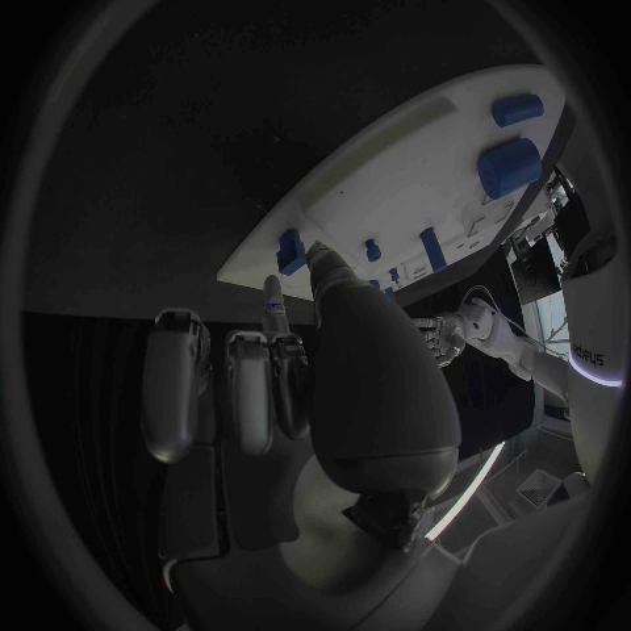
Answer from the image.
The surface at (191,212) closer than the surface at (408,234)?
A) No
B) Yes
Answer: B
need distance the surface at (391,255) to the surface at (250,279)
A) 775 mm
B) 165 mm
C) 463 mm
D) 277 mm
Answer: B
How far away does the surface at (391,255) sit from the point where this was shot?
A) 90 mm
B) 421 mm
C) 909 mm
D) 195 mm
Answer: D
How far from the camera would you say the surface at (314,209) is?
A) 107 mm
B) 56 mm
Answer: A
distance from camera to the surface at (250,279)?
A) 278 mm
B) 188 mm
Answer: B
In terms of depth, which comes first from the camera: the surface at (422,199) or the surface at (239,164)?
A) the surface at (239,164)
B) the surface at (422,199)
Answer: A
